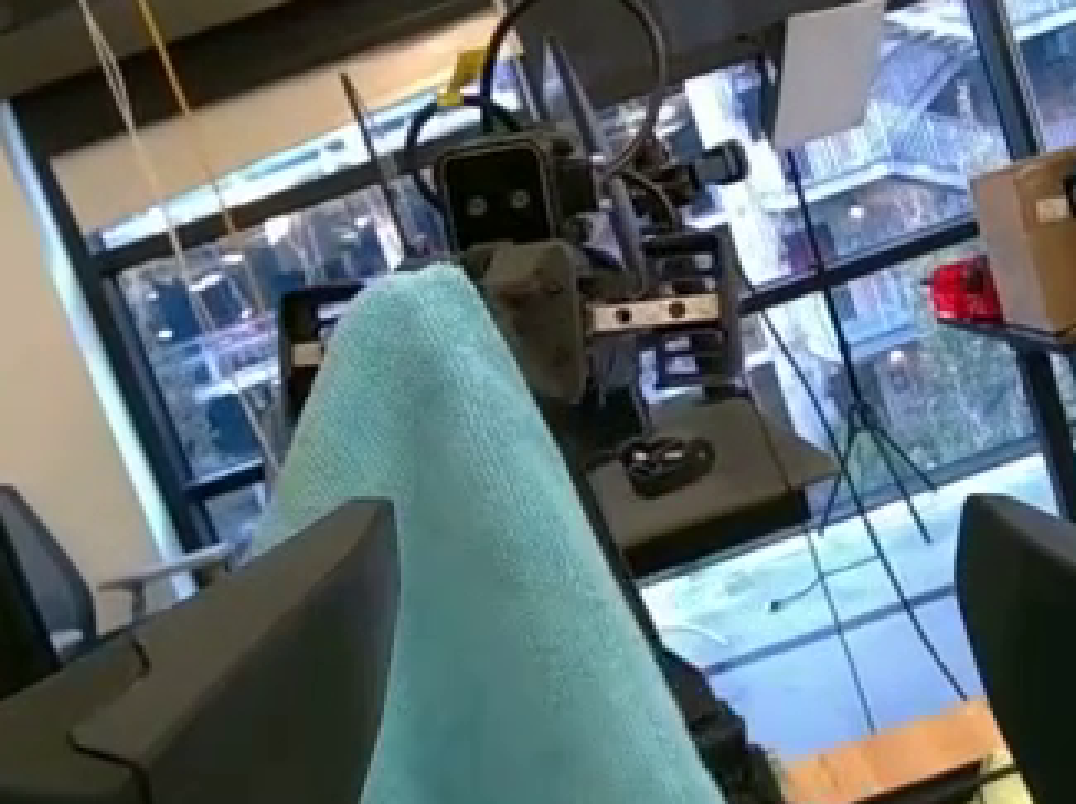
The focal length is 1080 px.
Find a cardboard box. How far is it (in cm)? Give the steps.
Position in the image: (1044, 236)
Edges: (1024, 164), (1073, 325)
Size in pixels = √((1073 − 1024)² + (325 − 164)²) = 168 px
True size ≈ 36.7 cm
Distance = focal length × true size ÷ size in pixels = 1080 × 36.7 ÷ 168 = 235.9 cm
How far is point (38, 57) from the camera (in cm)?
340.1
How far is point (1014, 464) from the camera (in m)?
3.59
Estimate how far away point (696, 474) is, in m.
1.23
